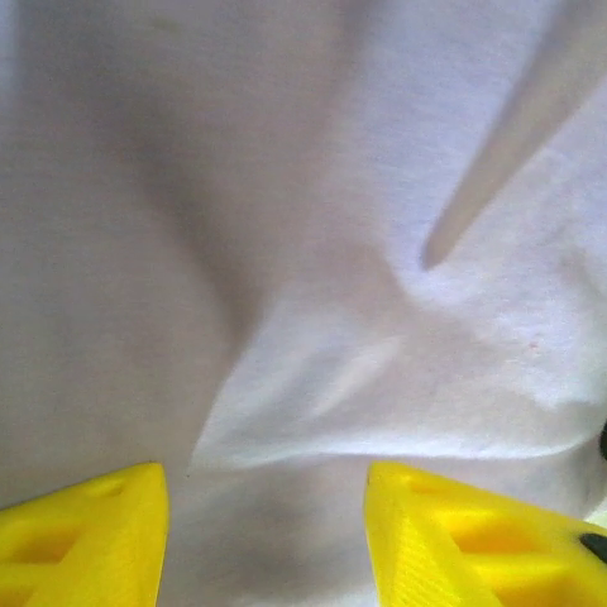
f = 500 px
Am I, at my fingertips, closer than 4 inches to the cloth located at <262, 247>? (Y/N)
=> Y.
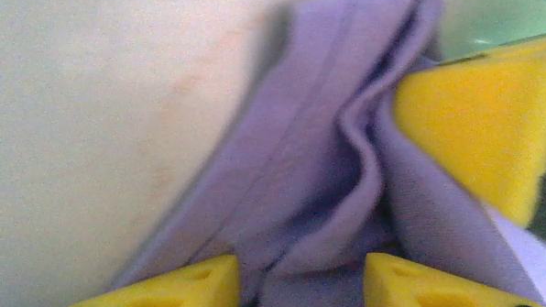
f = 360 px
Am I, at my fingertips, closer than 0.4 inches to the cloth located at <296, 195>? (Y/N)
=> N.
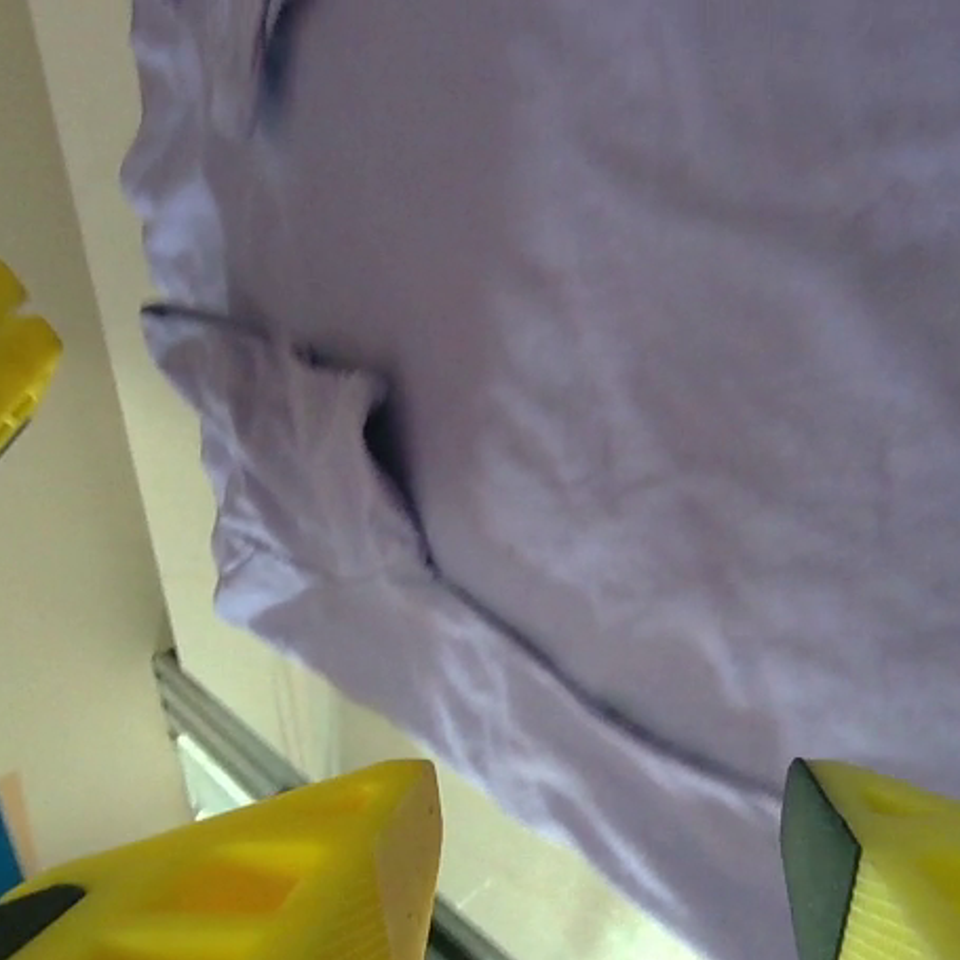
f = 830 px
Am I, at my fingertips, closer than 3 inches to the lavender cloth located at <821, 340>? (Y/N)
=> N.
